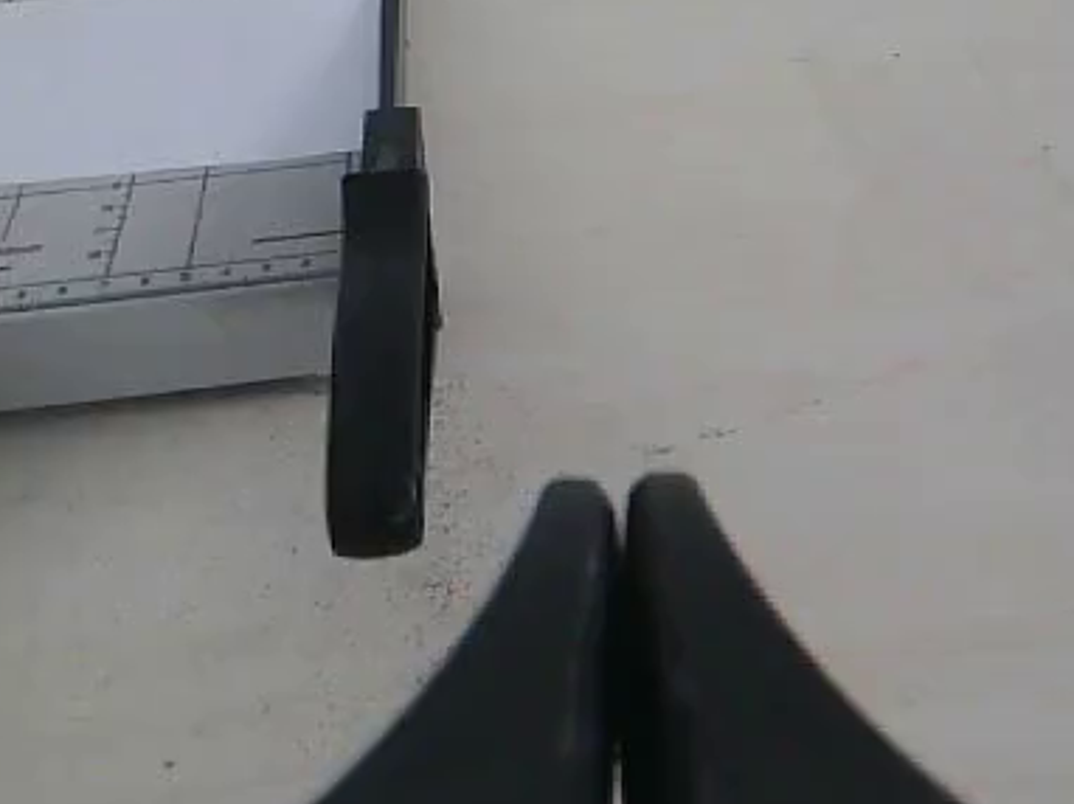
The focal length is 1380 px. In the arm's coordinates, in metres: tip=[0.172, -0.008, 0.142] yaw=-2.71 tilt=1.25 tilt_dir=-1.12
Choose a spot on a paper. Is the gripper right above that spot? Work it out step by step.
Paper: at (82, 82)
Where the gripper would land: below the image
Offset right in the image ≈ -0.167 m
Offset up in the image ≈ 0.280 m
Image right, in the arm's axes = (cos(yaw), sin(yaw)) = (cos(-2.71), sin(-2.71)) = (-0.908, -0.418)
Image up, in the arm's axes = (-sin(yaw), cos(yaw)) = (0.418, -0.908)
Move = offset right · image right + offset up · image up = -0.167 · (-0.908, -0.418) + 0.280 · (0.418, -0.908) = (0.269, -0.184) m
Goal = tip + move = (0.172, -0.008) + (0.269, -0.184) = (0.441, -0.192) m
Length of the move = √(0.269² + (-0.184)²) = 0.326 m
Lined up (within 0.02 m)? 0.326 ≥ 0.02, so no
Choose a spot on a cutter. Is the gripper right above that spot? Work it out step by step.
Cutter: at (15, 251)
Where the gripper would land: below the image
Offset right in the image ≈ -0.160 m
Offset up in the image ≈ 0.198 m
Image right, in the arm's axes = (cos(yaw), sin(yaw)) = (cos(-2.71), sin(-2.71)) = (-0.908, -0.418)
Image up, in the arm's axes = (-sin(yaw), cos(yaw)) = (0.418, -0.908)
Move = offset right · image right + offset up · image up = -0.160 · (-0.908, -0.418) + 0.198 · (0.418, -0.908) = (0.228, -0.113) m
Goal = tip + move = (0.172, -0.008) + (0.228, -0.113) = (0.400, -0.121) m
Length of the move = √(0.228² + (-0.113)²) = 0.254 m
Lined up (within 0.02 m)? 0.254 ≥ 0.02, so no
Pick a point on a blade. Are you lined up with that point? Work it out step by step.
Blade: at (380, 293)
Where the gripper would land: below the image
Offset right in the image ≈ -0.054 m
Offset up in the image ≈ 0.143 m
Image right, in the arm's axes = (cos(yaw), sin(yaw)) = (cos(-2.71), sin(-2.71)) = (-0.908, -0.418)
Image up, in the arm's axes = (-sin(yaw), cos(yaw)) = (0.418, -0.908)
Move = offset right · image right + offset up · image up = -0.054 · (-0.908, -0.418) + 0.143 · (0.418, -0.908) = (0.109, -0.107) m
Goal = tip + move = (0.172, -0.008) + (0.109, -0.107) = (0.281, -0.115) m
Length of the move = √(0.109² + (-0.107)²) = 0.153 m
Lined up (within 0.02 m)? 0.153 ≥ 0.02, so no
